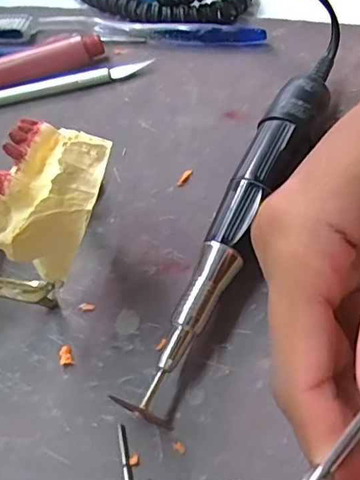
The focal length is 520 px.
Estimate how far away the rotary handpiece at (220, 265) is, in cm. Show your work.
Edge pixels: (321, 61), (138, 413)
Physical size ≈ 17.9 cm
Apparent size = sqrt((321 - 138)^2 + (413 - 61)^2) = 397 px
Distance from the camera = focal length * physical size / apparent size = 520 * 17.9 / 397 = 23.4 cm
